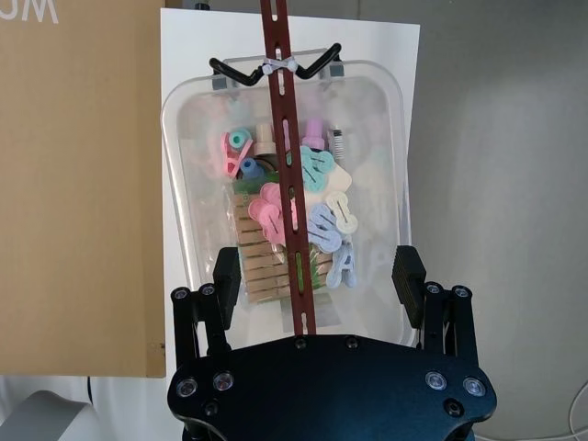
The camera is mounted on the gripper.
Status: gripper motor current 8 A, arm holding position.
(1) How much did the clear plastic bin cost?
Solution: I can't tell what the bin cost from this photo.
(2) What's the 3D distance the handle at pixel (336,68) to the spot at (213,131)?
Solution: 186 mm
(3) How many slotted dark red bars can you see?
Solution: Just one.
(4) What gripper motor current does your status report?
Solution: My status reports a gripper motor current of 8 A.
(5) Who's farther from the camera here, the handle at pixel (336,68) or the basket at pixel (367,138)?
Solution: The basket
(6) What distance separates the spot at (359,371) from the camera?
Solution: 111 mm
(7) What's the range from the camera to the spot at (187,193)?
Solution: 298 mm
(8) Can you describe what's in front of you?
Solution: I'm looking down at a clear plastic bin on a white sheet, holding pastel-coloured clips and a row of brown wooden-looking strips. A dark red slotted bar runs over the middle of it, and my black gripper fingers are on either side near the bottom. A brown cardboard surface is on the left and a plain grey surface is on the right.
